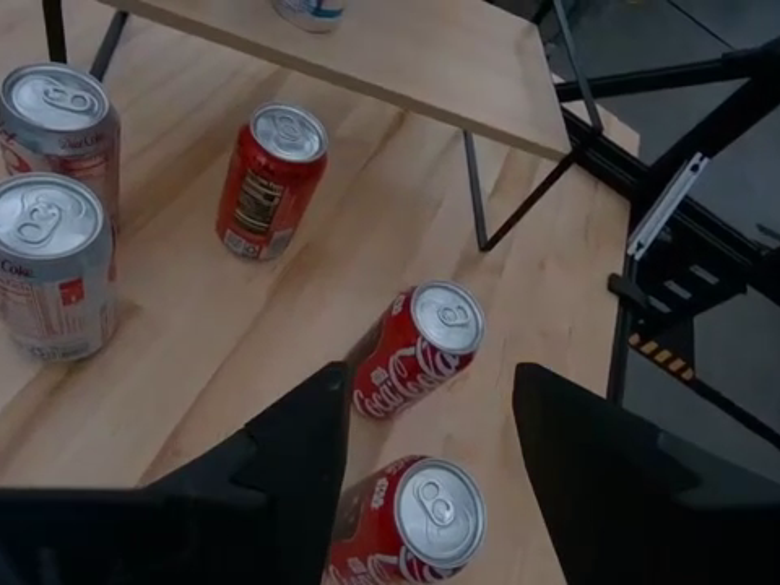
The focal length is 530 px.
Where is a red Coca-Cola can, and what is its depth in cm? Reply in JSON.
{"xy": [418, 348], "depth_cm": 33.0}
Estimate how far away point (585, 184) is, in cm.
71.6
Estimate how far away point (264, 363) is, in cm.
40.5
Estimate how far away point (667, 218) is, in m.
0.675
